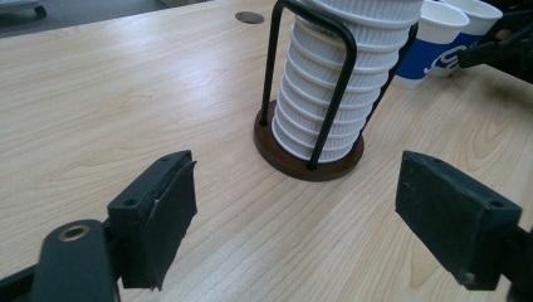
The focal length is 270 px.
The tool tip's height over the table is 3.8 inches.
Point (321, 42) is 4.4 inches above the table.
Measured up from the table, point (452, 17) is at 3.4 inches.
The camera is 7.1 inches above the table.
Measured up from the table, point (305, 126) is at 1.8 inches.
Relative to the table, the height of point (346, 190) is 0.0 inches.
